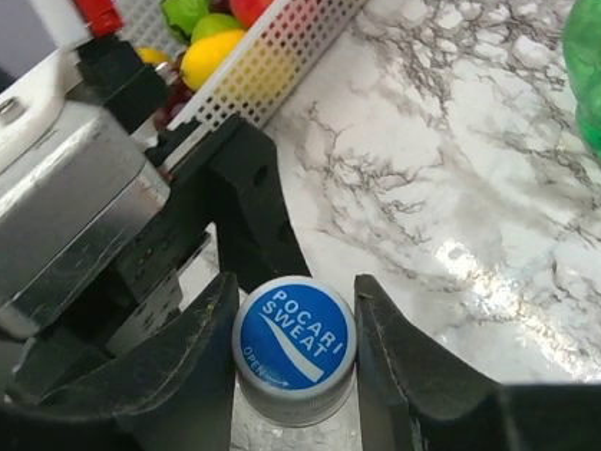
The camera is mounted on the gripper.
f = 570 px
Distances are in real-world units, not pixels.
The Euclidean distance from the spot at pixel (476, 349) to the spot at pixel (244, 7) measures 35 cm.
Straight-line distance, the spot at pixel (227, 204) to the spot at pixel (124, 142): 8 cm.
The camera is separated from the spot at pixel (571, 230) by 37 cm.
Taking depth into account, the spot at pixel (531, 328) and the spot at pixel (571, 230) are 7 cm apart.
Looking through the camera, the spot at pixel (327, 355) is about 12 cm away.
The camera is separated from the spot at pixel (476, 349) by 36 cm.
